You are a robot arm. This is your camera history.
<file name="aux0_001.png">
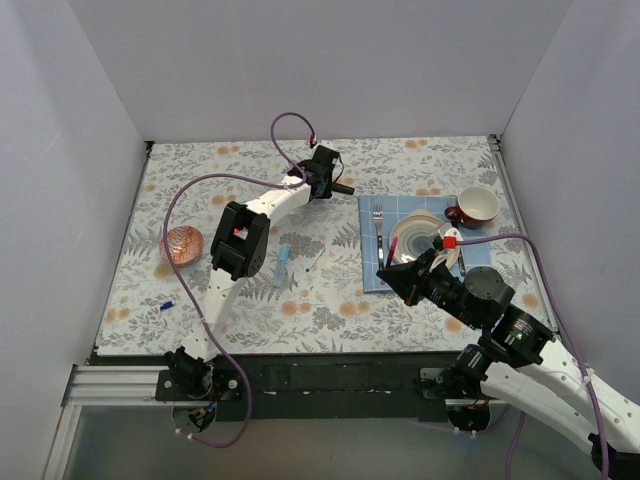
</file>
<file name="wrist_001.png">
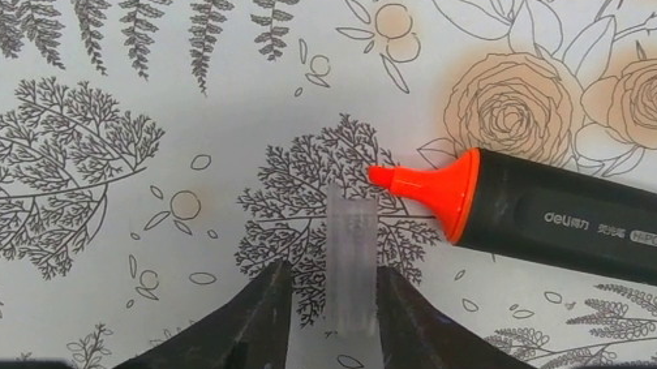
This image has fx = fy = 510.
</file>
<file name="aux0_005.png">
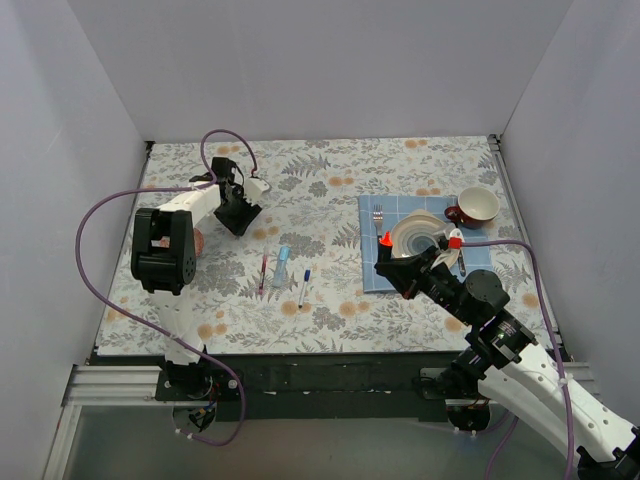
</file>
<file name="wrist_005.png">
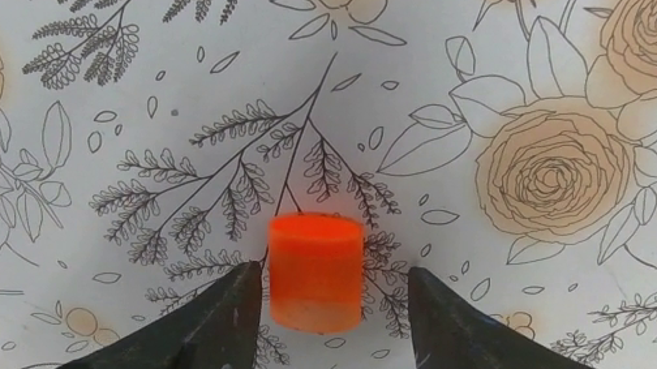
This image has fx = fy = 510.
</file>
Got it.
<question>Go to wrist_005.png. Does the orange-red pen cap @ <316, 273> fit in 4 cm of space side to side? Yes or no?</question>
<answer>Yes</answer>
